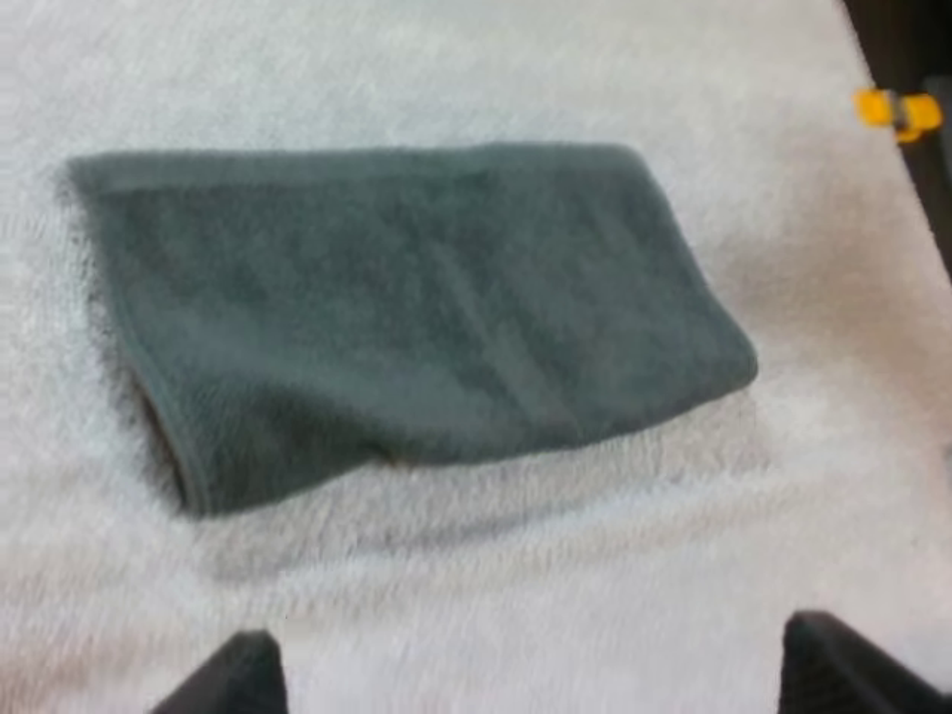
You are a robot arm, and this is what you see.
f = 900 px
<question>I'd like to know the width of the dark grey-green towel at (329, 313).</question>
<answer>0.127 metres</answer>
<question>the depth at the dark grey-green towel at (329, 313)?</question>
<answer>0.327 metres</answer>
